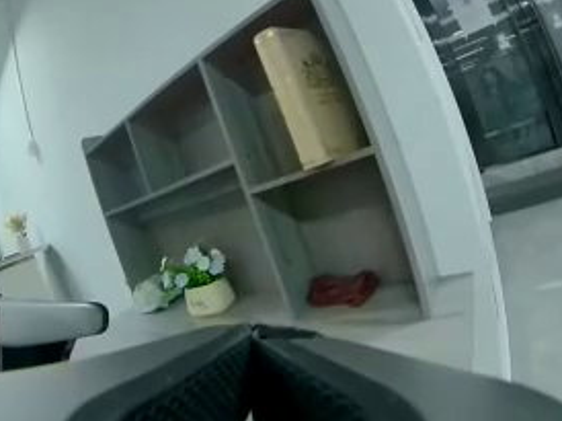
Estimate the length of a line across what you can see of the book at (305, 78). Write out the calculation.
Physical size ≈ 22.8 cm
Endpoints: (285, 27), (337, 159)
Size in the image = √((337 − 285)² + (159 − 27)²) = 142 px
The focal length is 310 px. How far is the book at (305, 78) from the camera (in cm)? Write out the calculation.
Depth = focal length × physical size ÷ size in the image = 310 × 22.8 ÷ 142 = 49.8 cm
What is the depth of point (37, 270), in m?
1.629
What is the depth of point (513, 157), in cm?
243.3
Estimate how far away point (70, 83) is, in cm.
126.3
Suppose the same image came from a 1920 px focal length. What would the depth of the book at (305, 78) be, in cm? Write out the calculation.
Depth = focal length × physical size ÷ size in the image = 1920 × 22.8 ÷ 142 = 308.3 cm
